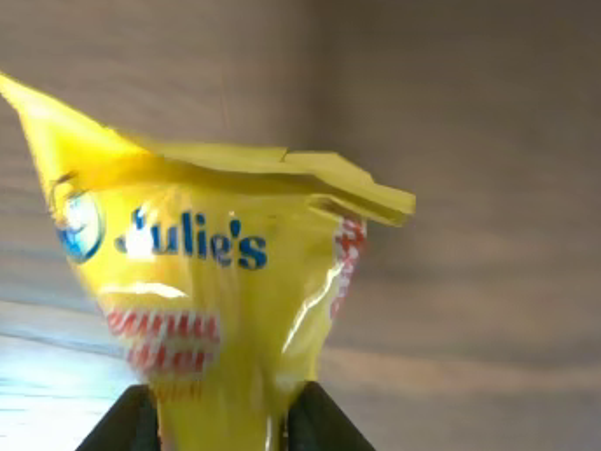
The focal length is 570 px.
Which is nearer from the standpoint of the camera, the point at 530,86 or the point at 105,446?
the point at 105,446

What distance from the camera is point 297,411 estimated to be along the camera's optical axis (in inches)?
3.37

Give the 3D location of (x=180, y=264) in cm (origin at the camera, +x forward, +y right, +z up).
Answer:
(8.8, -1.9, -0.6)

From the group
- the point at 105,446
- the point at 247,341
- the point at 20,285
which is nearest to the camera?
the point at 105,446

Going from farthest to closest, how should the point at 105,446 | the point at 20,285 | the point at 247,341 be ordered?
the point at 20,285
the point at 247,341
the point at 105,446

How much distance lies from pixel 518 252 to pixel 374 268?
0.054 m

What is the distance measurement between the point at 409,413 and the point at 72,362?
0.132 meters

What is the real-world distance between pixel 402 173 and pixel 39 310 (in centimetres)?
15.1

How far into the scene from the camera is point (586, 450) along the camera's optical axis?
0.232 m

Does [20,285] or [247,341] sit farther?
[20,285]

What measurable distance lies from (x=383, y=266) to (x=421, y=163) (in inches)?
1.64

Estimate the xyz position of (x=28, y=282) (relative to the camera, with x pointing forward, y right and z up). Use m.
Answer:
(0.211, -0.107, -0.023)

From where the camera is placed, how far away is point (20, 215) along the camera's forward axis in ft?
0.689

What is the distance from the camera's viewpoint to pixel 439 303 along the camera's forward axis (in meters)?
0.226

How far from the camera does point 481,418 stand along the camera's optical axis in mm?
228

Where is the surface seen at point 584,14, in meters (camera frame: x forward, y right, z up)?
(0.228, 0.105, 0.079)

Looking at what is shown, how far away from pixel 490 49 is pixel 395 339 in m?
0.115

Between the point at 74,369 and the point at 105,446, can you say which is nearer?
the point at 105,446

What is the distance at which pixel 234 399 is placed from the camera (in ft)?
0.290

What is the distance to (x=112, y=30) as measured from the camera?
211 mm

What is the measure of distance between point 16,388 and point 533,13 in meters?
0.247

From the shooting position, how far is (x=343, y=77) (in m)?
0.220

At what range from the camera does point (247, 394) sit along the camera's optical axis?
89mm
